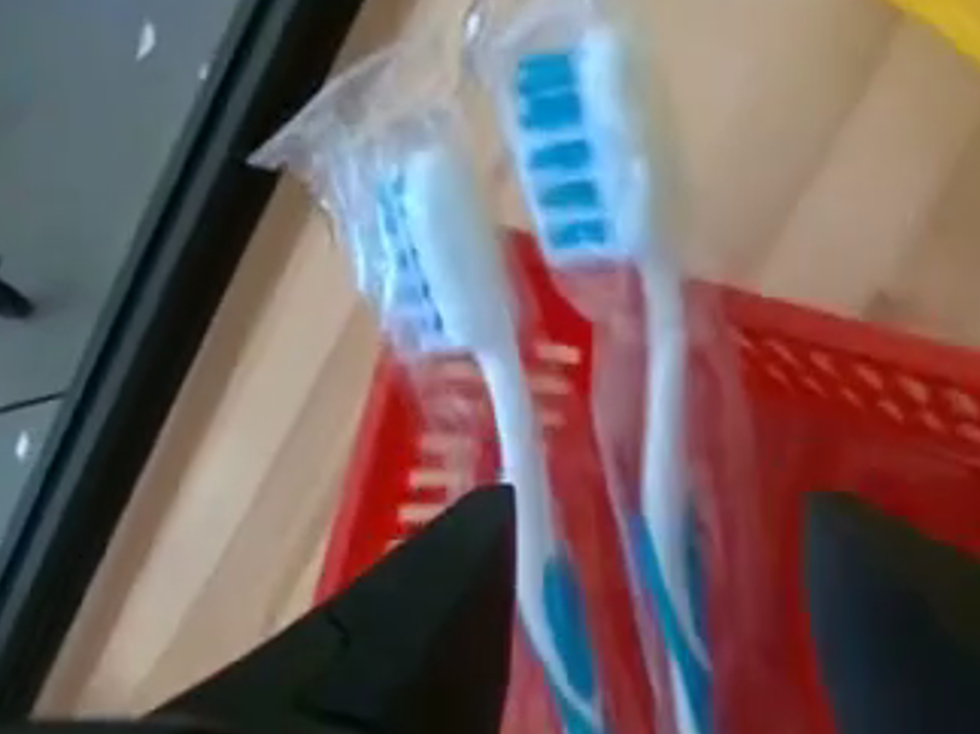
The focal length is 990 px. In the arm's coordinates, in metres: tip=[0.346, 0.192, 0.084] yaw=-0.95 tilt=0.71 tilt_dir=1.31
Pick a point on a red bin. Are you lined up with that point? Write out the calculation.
Red bin: at (929, 468)
Spot straight below the gripper: (856, 538)
Offset right in the picture: about 0.021 m
Offset up in the picture: about 0.010 m
Picture right, in the arm's axes = (cos(yaw), sin(yaw)) = (cos(-0.95), sin(-0.95)) = (0.582, -0.813)
Picture up, in the arm's axes = (-sin(yaw), cos(yaw)) = (0.813, 0.582)
Move = offset right * picture right + offset up * picture up = 0.021 * (0.582, -0.813) + 0.010 * (0.813, 0.582) = (0.020, -0.011) m
Goal = tip + move = (0.346, 0.192) + (0.020, -0.011) = (0.366, 0.181) m
Length of the move = sqrt(0.020^2 + (-0.011)^2) = 0.023 m
Lined up (within 0.02 m)? 0.023 >= 0.02, so no
